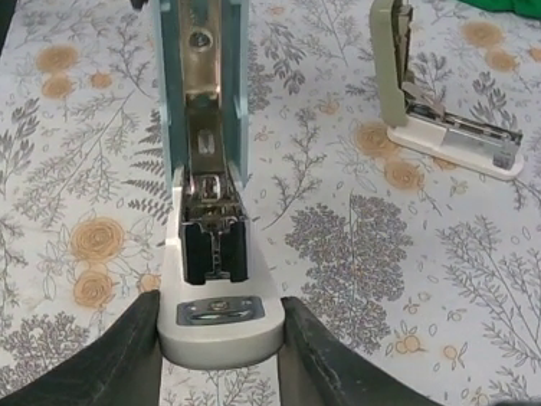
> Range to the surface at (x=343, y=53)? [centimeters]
Roughly 54.0 cm.
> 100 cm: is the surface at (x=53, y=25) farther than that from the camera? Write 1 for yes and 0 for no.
0
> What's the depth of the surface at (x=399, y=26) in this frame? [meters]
Roughly 0.409 m.
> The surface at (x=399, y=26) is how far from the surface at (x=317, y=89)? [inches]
Roughly 4.5 in.
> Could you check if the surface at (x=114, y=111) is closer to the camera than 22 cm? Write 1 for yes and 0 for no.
0
